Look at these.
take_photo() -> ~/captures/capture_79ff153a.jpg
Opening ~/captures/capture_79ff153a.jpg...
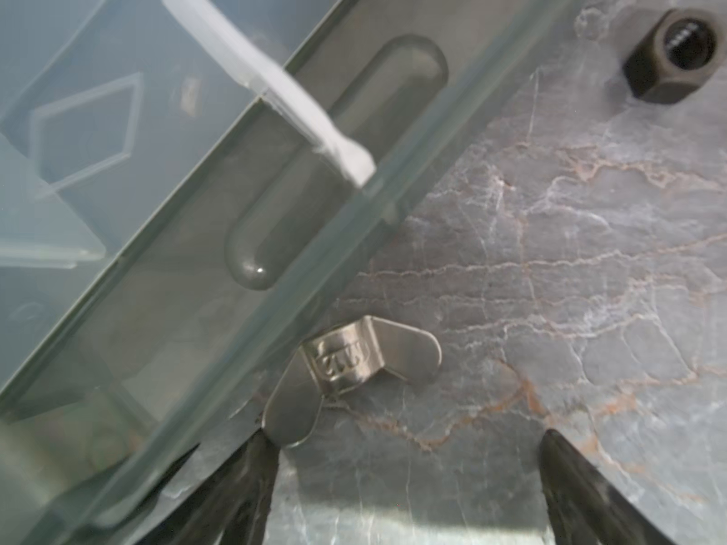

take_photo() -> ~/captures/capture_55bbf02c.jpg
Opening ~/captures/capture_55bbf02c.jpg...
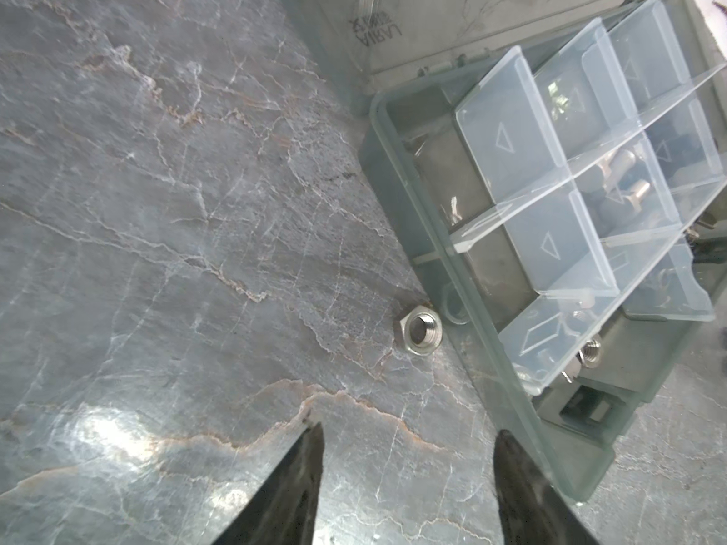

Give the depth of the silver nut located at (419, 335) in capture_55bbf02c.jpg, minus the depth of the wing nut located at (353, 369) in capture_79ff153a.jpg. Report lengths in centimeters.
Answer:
8.1
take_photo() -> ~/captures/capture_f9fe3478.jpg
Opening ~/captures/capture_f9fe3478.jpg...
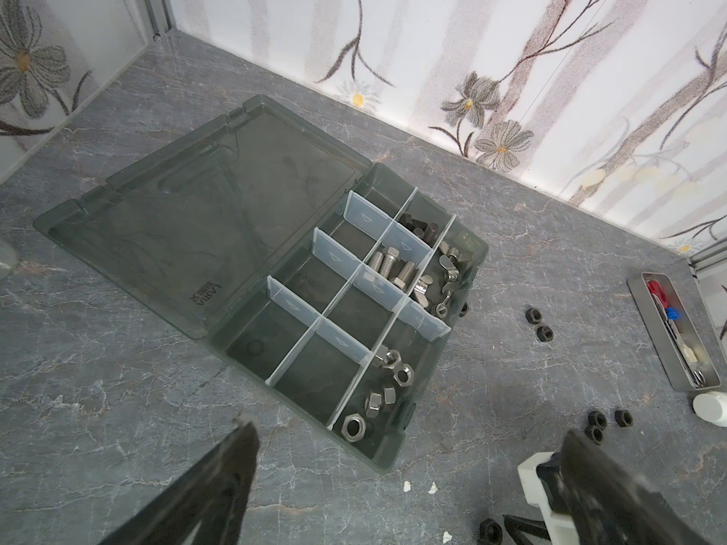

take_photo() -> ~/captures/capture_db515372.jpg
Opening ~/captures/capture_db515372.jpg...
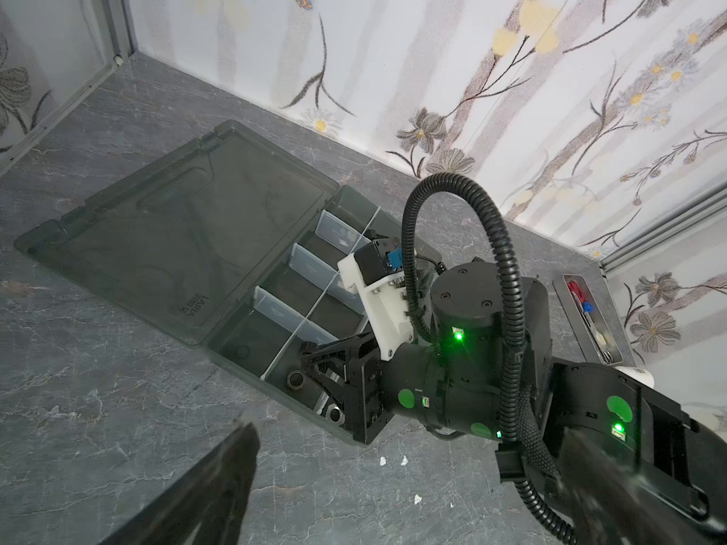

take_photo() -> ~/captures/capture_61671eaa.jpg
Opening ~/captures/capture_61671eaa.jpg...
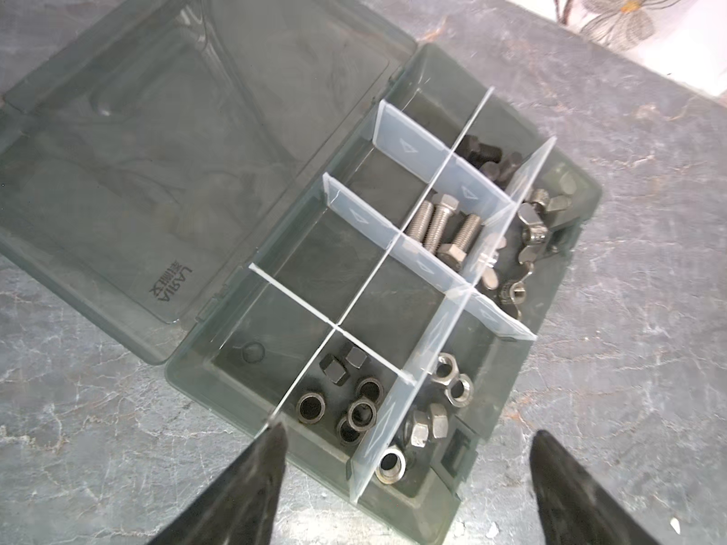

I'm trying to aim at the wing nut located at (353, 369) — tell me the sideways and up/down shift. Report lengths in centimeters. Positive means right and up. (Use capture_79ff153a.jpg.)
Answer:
(-1.5, 2.4)
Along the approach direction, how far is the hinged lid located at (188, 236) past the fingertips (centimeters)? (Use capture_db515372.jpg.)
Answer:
30.0
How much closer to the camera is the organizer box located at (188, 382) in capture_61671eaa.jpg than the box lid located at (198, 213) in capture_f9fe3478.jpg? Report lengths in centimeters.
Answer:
17.4
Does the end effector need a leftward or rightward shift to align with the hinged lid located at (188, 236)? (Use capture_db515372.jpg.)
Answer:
left
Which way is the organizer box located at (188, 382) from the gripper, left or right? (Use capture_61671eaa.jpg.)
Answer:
left
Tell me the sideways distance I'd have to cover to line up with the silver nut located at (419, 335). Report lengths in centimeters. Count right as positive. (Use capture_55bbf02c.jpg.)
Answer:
0.8
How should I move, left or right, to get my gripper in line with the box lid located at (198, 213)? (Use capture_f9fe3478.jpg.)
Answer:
left
